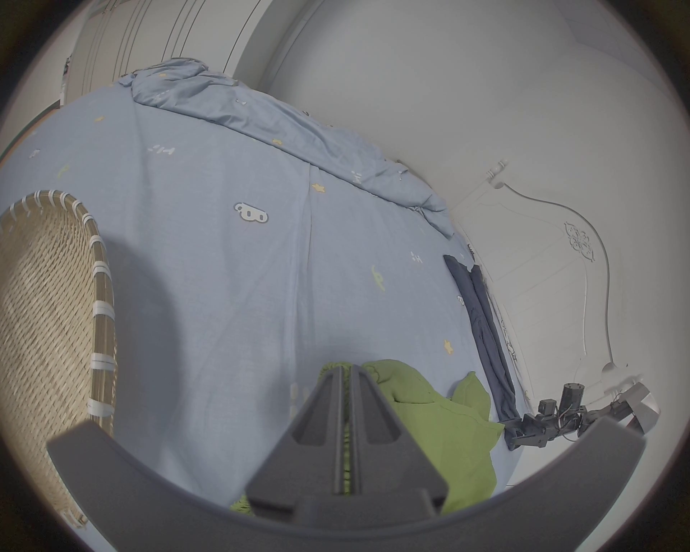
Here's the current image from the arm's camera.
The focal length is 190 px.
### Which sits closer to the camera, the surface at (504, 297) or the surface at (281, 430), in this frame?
the surface at (281, 430)

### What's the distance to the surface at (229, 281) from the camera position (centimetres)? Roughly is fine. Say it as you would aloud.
eighteen centimetres

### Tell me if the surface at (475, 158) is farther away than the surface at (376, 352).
yes

